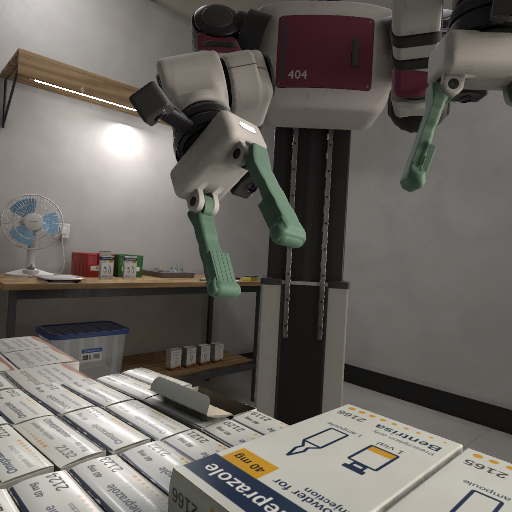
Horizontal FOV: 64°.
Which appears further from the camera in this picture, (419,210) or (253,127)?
(419,210)

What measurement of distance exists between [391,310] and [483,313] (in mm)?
590

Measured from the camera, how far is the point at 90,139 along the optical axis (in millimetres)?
2372

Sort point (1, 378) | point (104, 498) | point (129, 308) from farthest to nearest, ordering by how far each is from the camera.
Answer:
point (129, 308)
point (1, 378)
point (104, 498)

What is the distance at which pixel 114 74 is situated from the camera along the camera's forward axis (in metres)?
2.452

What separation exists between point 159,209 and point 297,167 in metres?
1.897

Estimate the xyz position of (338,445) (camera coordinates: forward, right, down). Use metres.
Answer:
(0.184, 0.037, 0.085)

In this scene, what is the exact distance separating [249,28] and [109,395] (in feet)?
2.314

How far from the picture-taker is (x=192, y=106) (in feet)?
1.214

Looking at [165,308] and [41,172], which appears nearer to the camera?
[41,172]

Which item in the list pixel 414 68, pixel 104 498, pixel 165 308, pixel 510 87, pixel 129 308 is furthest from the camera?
pixel 165 308

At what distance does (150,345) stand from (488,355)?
81.69 inches

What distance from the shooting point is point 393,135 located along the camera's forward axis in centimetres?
287.9

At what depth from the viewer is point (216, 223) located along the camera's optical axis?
301.3 cm

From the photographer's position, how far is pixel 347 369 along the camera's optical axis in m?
3.075

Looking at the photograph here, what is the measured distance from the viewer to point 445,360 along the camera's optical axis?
2561 mm

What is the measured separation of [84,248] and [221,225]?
101.6 centimetres

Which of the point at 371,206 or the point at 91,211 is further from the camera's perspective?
the point at 371,206

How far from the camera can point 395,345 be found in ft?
9.220

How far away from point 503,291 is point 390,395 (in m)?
1.021

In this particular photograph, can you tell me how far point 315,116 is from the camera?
822mm

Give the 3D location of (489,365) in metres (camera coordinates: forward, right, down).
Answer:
(2.376, 1.360, 0.638)

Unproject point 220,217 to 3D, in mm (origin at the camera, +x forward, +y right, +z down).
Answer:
(3036, -264, -286)
